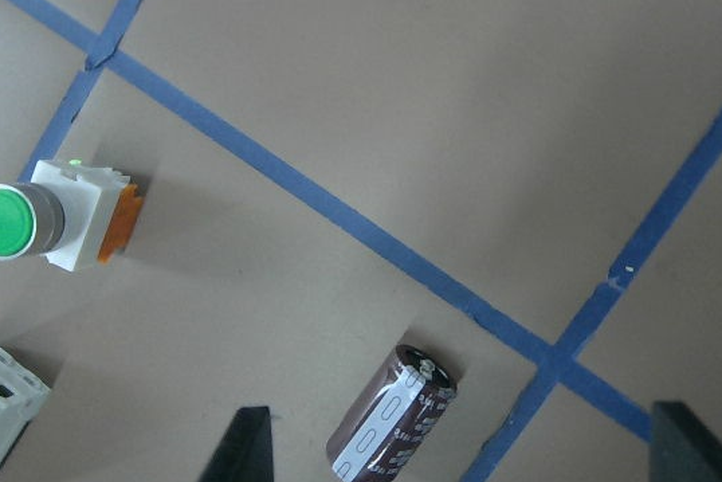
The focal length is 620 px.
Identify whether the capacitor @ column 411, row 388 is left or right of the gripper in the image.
left
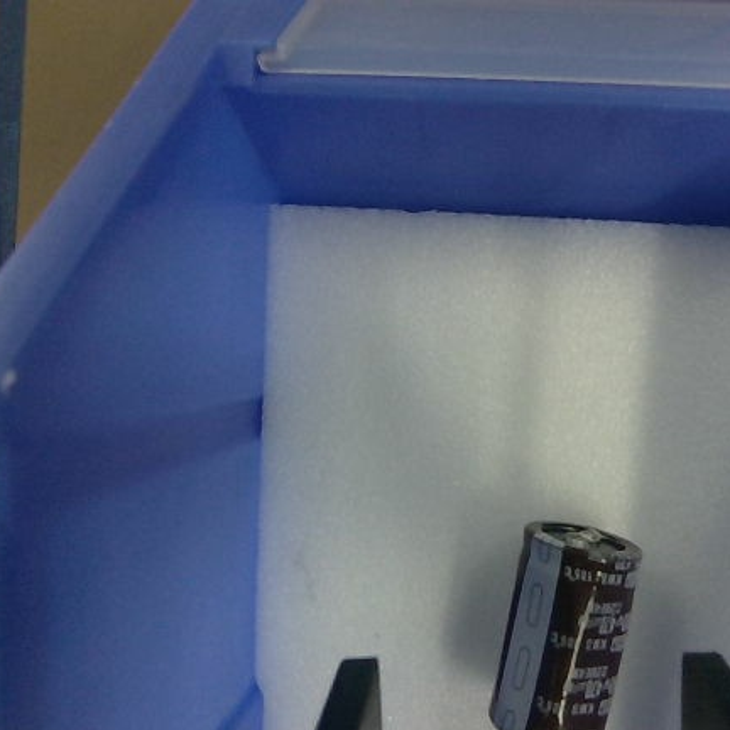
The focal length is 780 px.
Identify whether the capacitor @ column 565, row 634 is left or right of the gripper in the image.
right
